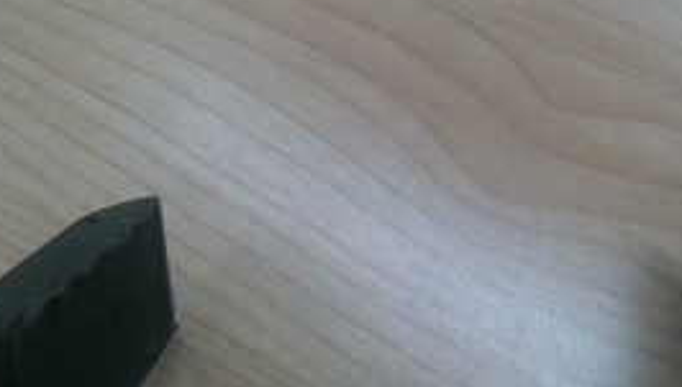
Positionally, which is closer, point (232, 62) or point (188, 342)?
point (188, 342)

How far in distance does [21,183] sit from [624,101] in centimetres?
12.8

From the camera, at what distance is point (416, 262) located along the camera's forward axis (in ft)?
0.34

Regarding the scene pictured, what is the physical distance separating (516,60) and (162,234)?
0.273 feet

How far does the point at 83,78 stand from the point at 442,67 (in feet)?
0.27

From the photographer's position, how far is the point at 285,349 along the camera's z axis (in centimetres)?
10.1

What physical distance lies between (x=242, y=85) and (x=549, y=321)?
81mm

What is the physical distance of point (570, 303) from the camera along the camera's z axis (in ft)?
0.33

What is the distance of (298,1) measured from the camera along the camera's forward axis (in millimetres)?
134

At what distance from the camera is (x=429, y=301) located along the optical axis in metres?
0.10

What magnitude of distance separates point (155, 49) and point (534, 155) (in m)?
0.09

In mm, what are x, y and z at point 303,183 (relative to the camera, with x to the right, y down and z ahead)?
(-7, -2, 114)

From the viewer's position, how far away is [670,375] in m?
0.09

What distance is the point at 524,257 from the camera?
0.339 feet

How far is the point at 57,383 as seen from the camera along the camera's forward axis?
6.4cm

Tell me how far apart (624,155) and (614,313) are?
3.3 centimetres

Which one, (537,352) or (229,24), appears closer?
(537,352)

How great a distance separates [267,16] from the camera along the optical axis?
13.3cm

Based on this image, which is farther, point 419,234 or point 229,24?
point 229,24

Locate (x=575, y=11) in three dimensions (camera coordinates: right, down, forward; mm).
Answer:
(55, -43, 126)

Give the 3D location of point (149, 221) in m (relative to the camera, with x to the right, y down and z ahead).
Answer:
(-0.027, 0.004, 0.083)
